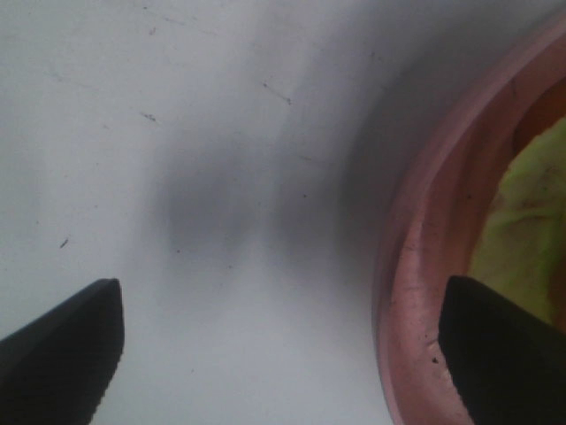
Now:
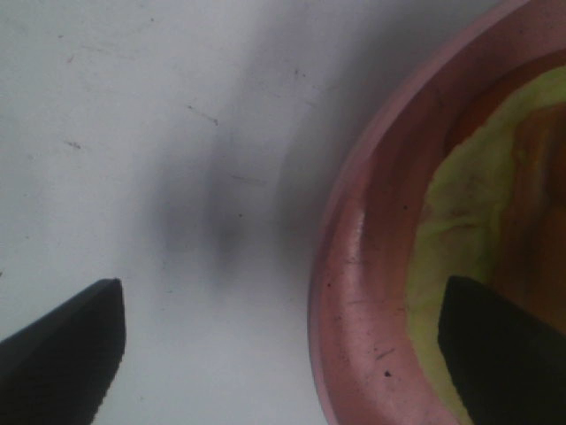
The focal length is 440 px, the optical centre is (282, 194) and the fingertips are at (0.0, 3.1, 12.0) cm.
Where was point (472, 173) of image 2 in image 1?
[549, 164]
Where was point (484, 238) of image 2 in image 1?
[554, 230]
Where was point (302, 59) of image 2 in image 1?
[379, 42]
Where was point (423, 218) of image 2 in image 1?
[494, 208]
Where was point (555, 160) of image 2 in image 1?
out of view
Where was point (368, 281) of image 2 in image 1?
[425, 267]
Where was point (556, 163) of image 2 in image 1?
out of view
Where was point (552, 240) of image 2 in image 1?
out of view
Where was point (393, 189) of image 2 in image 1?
[461, 177]
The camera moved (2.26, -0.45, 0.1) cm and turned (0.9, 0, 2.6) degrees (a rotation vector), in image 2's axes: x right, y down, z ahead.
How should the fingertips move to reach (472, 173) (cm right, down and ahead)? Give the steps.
Match in image 1: (549, 164)
Lens distortion: small
Without the rotation = (549, 164) rotated by (-0.9, 0, -2.6) degrees = (547, 159)
Disparity in x = 547 - 472 = 75 px
Pixels from centre = 547 - 282 = 265 px
Depth = (focal length * move right - pixels from centre * move ahead) / disparity = (440 * 2.26 - 265 * 0.1) / 75 = (994.4 - 26.5) / 75 = 967.9 / 75 = 12.9 cm
Right of the camera = (x - centre x) * depth / focal length = (472 - 282) * 12.9 / 440 = 5.6 cm
Down from the camera = (y - centre y) * depth / focal length = (173 - 194) * 12.9 / 440 = -0.6 cm
From the fingertips = (right, down, depth) - fingertips = (5.6, -0.6, 12.9) - (0.0, 3.1, 12.0) = (5.6, -3.7, 0.9) cm
Between the fingers? no
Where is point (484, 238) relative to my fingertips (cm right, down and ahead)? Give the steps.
Match in image 1: (554, 230)
Lens distortion: small
Without the rotation = (554, 230) rotated by (-0.9, 0, -2.6) degrees = (556, 225)
Disparity in x = 556 - 484 = 72 px
Pixels from centre = 556 - 282 = 274 px
Depth = (focal length * move right - pixels from centre * move ahead) / disparity = (440 * 2.26 - 274 * 0.1) / 72 = (994.4 - 27.4) / 72 = 967 / 72 = 13.4 cm
Right of the camera = (x - centre x) * depth / focal length = (484 - 282) * 13.4 / 440 = 6.2 cm
Down from the camera = (y - centre y) * depth / focal length = (238 - 194) * 13.4 / 440 = 1.3 cm
From the fingertips = (right, down, depth) - fingertips = (6.2, 1.3, 13.4) - (0.0, 3.1, 12.0) = (6.2, -1.8, 1.4) cm
Between the fingers? no
